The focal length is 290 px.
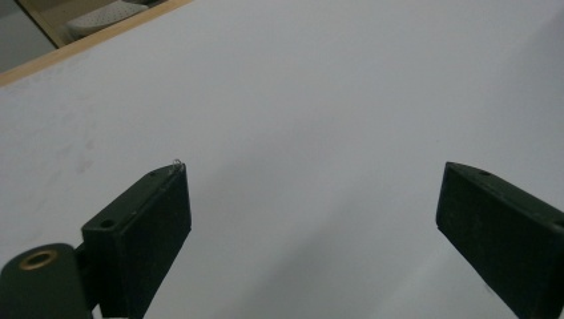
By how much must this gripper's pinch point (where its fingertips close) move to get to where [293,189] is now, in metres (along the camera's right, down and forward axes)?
(-0.003, 0.011, 0.063)

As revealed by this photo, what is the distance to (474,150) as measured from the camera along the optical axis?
174 mm

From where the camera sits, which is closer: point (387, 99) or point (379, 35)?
point (387, 99)

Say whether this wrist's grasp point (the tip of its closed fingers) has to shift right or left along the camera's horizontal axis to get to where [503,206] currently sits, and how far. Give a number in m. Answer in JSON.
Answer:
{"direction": "right", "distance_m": 0.045}

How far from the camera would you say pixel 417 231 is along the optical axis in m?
0.150

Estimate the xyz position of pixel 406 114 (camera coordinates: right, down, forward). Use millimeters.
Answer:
(86, -31, 199)

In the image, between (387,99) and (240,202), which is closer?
(240,202)

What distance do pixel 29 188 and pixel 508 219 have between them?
27.8cm

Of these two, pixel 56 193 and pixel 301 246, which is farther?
pixel 56 193

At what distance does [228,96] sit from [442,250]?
0.607 ft

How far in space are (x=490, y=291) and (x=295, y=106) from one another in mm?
158

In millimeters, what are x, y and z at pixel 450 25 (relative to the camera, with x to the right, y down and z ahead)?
(148, -118, 252)

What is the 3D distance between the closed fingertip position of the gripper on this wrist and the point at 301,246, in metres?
0.057

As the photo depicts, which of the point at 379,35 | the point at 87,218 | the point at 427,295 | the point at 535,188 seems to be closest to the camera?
the point at 427,295

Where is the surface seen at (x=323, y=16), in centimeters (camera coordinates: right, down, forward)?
(4.2, -14.5, 29.1)

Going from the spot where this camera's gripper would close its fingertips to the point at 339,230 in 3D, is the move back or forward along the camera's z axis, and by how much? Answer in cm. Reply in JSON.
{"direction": "forward", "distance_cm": 4.3}

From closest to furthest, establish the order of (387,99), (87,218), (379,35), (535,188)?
1. (535,188)
2. (87,218)
3. (387,99)
4. (379,35)

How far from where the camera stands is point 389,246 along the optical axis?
0.148 meters

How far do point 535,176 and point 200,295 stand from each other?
0.631 ft

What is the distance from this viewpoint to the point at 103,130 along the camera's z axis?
0.774ft

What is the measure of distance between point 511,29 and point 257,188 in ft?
0.806

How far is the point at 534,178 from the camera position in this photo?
158 mm

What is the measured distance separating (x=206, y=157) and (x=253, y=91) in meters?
0.072

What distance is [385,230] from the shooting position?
15.3 centimetres

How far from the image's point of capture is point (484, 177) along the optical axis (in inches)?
3.25

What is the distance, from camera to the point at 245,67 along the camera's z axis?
260 mm

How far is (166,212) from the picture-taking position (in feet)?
0.267
